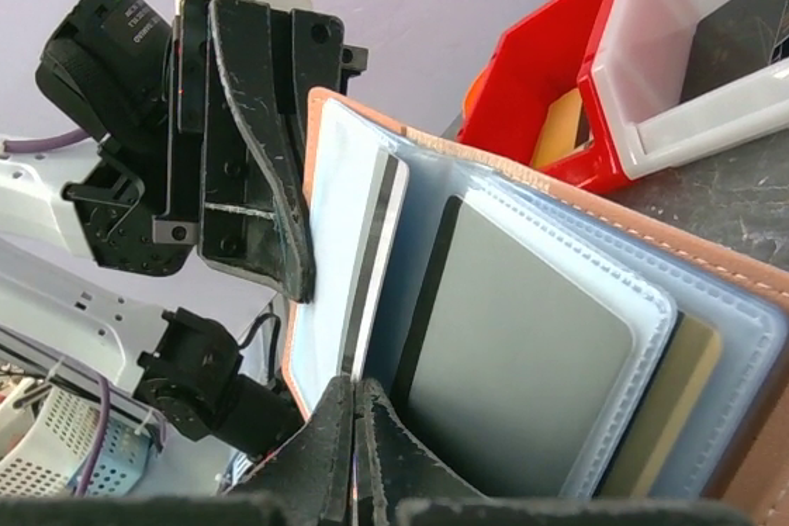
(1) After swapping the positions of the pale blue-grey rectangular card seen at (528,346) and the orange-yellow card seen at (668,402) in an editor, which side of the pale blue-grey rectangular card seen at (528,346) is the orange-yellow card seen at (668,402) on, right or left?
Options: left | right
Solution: left
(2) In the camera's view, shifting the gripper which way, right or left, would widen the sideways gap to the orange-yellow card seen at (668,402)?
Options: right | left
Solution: left
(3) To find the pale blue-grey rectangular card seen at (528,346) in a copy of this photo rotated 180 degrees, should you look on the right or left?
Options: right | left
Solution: left
